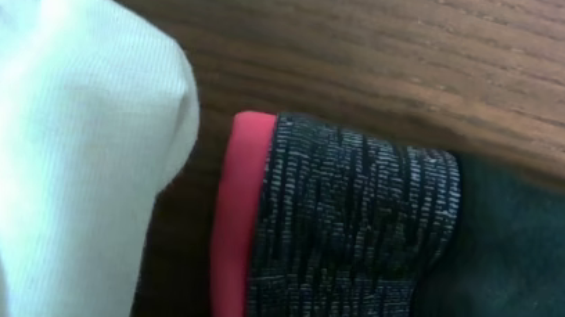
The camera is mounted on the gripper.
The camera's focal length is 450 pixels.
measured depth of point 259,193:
9.9 centimetres.
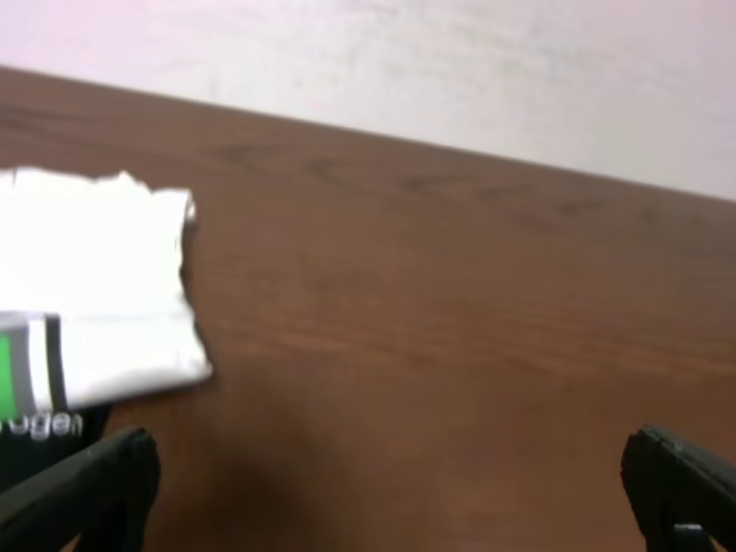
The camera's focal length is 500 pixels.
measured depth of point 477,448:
33.0 centimetres.
